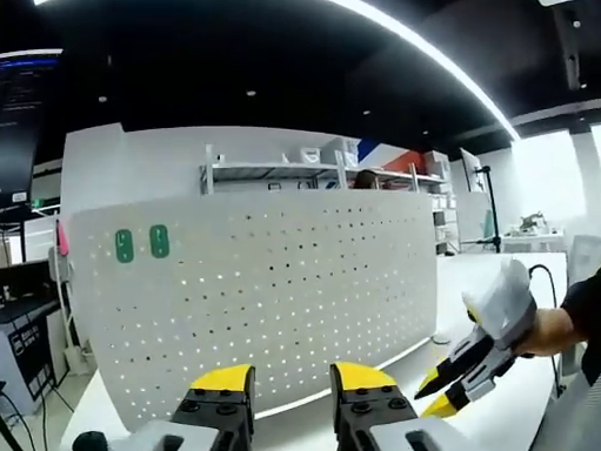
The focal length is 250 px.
The camera's distance to the white pegboard mounting plate seen at (x=264, y=300) comes out to 0.35 metres.
The Euclidean distance from the surface at (x=345, y=88) to the white pegboard mounting plate seen at (x=264, y=300) measures 3.03 metres.
Judging by eye, the surface at (x=388, y=95) is 2.92 metres from the camera.
Weighing the surface at (x=461, y=343) against the surface at (x=406, y=79) for camera distance, the nearer is the surface at (x=461, y=343).
